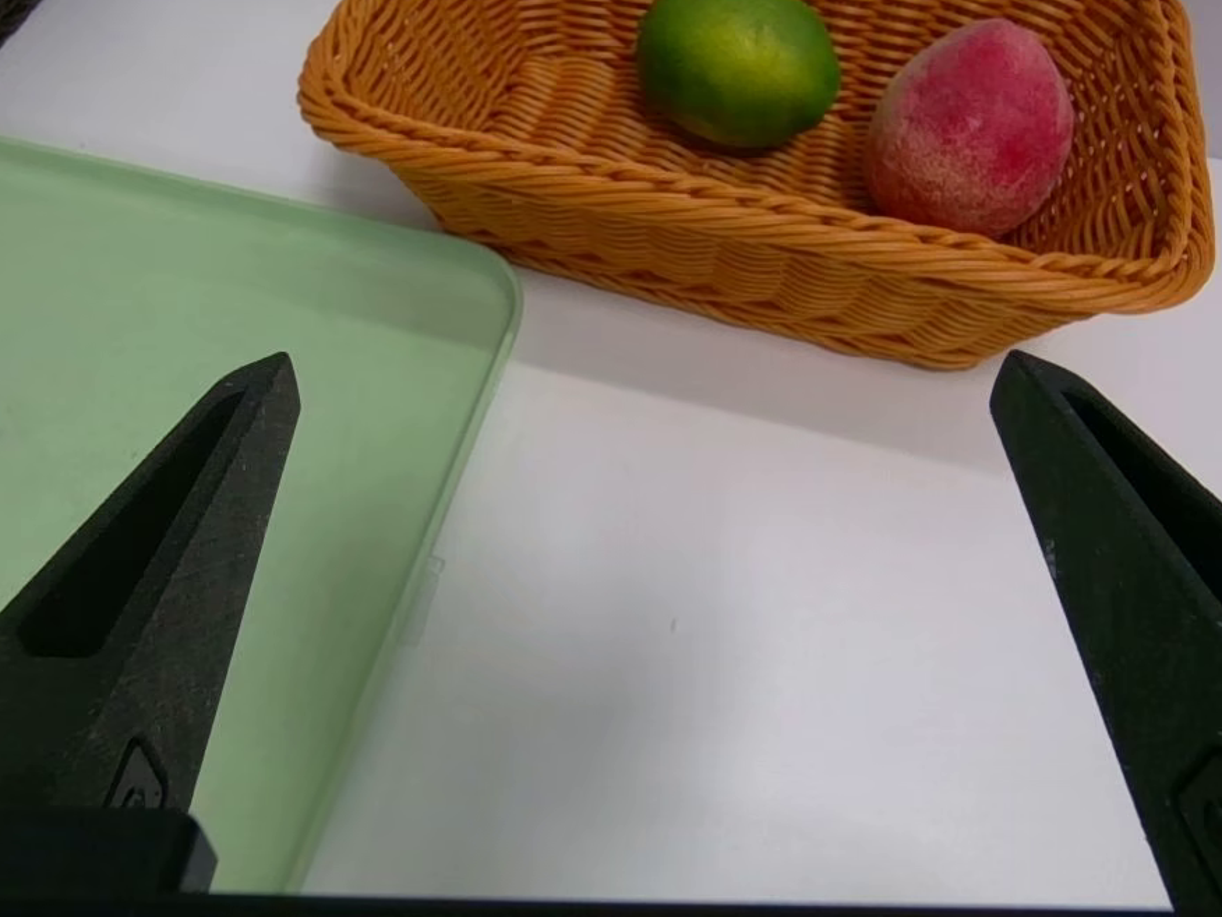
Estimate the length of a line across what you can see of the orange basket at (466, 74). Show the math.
Real size ≈ 29.1 cm
Edge pixels: (306, 65), (1205, 175)
Apparent size = √((1205 − 306)² + (175 − 65)²) = 906 px
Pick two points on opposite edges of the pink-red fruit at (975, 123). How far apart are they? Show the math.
Real size ≈ 6.8 cm
Edge pixels: (877, 106), (1071, 141)
Apparent size = √((1071 − 877)² + (141 − 106)²) = 197 px
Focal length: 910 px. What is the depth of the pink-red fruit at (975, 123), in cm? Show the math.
Depth = focal length × real size ÷ apparent size = 910 × 6.8 ÷ 197 = 31.4 cm
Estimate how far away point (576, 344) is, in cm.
34.9
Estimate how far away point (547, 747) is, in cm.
26.7
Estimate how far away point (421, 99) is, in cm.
35.5
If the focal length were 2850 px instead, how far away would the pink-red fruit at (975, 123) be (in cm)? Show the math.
Depth = focal length × real size ÷ apparent size = 2850 × 6.8 ÷ 197 = 98.4 cm
